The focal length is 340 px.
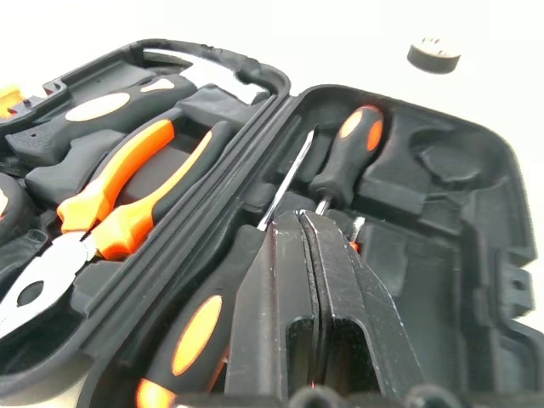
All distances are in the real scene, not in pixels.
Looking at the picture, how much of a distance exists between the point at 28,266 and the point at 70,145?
7.5 centimetres

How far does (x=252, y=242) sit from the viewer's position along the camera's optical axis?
154mm

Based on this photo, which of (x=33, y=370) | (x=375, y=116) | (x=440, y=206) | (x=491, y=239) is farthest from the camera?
(x=375, y=116)

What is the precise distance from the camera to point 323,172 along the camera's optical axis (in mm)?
187

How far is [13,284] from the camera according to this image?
135mm

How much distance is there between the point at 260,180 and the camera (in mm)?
181

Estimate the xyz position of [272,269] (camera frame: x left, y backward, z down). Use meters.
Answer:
(0.000, -0.066, 0.013)

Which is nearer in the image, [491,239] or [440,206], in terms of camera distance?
[491,239]

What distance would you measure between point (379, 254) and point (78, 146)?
0.551 feet

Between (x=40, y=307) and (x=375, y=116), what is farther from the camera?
(x=375, y=116)

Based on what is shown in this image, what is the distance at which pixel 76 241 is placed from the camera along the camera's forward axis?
0.147m

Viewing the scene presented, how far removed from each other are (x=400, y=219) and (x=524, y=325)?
0.071 meters

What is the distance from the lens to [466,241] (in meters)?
0.170

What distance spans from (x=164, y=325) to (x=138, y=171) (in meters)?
0.090

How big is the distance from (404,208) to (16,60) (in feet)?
1.166

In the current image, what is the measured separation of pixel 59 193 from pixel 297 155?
12.9cm

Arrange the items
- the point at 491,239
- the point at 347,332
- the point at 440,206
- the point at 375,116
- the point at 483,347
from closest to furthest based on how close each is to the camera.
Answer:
the point at 347,332 < the point at 483,347 < the point at 491,239 < the point at 440,206 < the point at 375,116

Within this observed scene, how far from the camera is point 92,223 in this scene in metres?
0.152

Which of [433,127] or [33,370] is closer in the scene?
[33,370]

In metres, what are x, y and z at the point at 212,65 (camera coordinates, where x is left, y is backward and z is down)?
(0.046, -0.256, -0.107)

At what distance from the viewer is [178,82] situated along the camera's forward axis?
0.233 metres

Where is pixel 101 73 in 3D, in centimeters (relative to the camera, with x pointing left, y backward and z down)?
(12.2, -23.9, -9.5)

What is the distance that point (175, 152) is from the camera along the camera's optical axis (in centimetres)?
19.4
